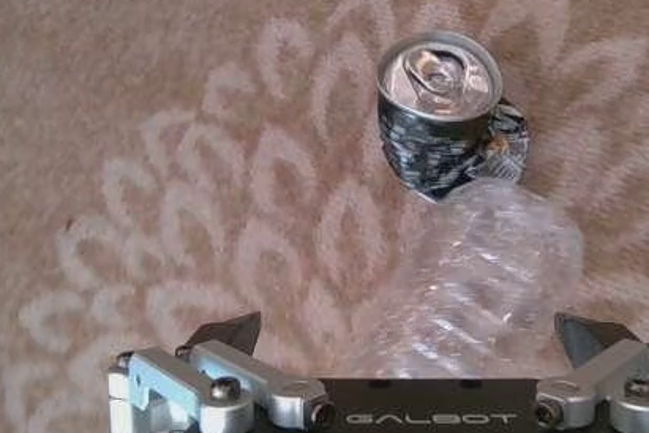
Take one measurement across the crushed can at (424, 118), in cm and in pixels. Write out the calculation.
Physical size ≈ 5.5 cm
Edge pixels: (379, 130), (502, 98)
Size in the image = sqrt((502 - 379)^2 + (130 - 98)^2) = 127 px
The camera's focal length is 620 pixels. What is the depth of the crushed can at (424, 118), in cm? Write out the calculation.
Depth = focal length * physical size / size in the image = 620 * 5.5 / 127 = 26.9 cm
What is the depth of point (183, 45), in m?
0.394
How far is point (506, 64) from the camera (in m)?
0.304
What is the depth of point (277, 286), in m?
0.310
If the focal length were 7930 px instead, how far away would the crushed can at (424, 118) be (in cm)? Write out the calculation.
Depth = focal length * physical size / size in the image = 7930 * 5.5 / 127 = 343.4 cm
